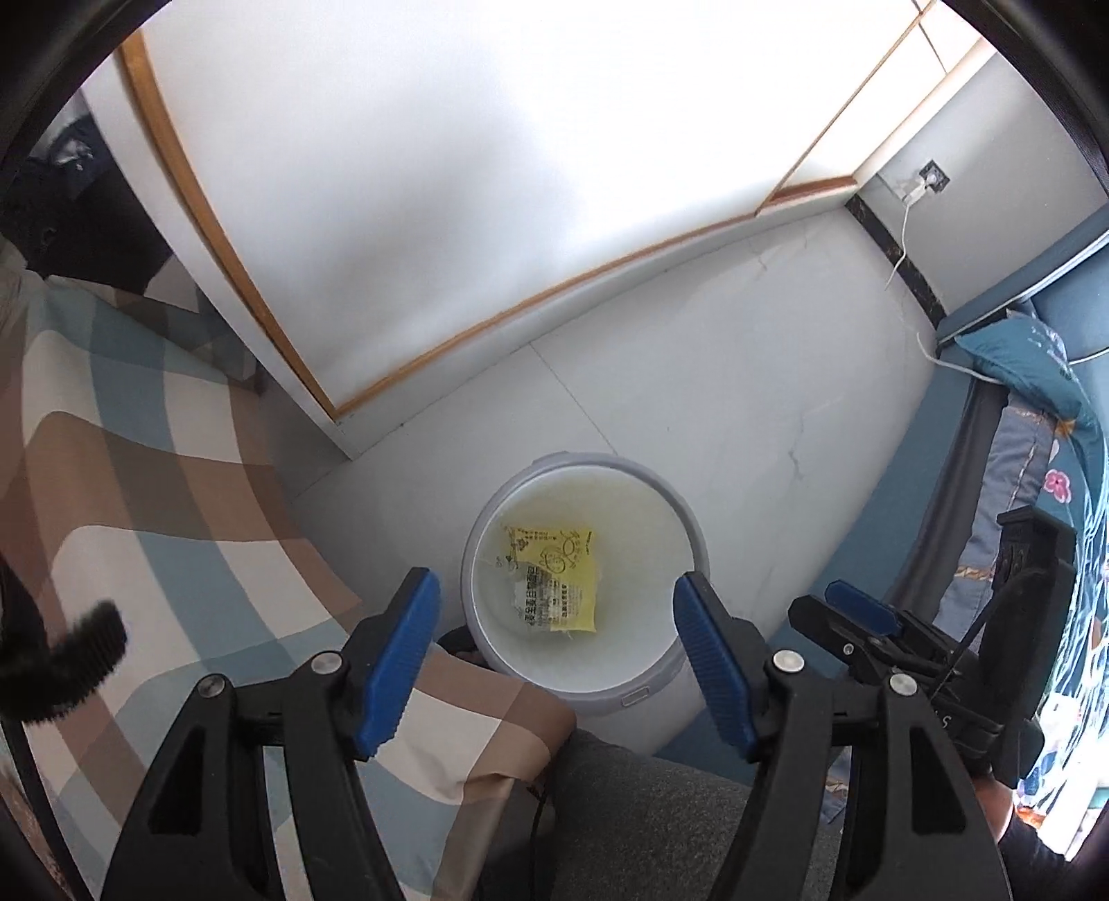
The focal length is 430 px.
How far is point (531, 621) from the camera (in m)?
0.454
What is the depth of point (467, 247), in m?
0.314
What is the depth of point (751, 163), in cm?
43.1
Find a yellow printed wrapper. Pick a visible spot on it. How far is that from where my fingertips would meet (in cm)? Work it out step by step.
Where the fingertips would meet: at (552, 584), depth: about 13.1 cm
Yellow printed wrapper: at (554, 575), depth: about 48.5 cm
Forward = object depth - fingertip depth = 48.5 - 13.1 = 35.4 cm
Right of the fingertips: about 0.2 cm
Down from the fingertips: about 8.4 cm
Distance = sqrt(forward^2 + right^2 + down^2) = sqrt(35.4^2 + 0.2^2 + 8.4^2) = 36.4 cm
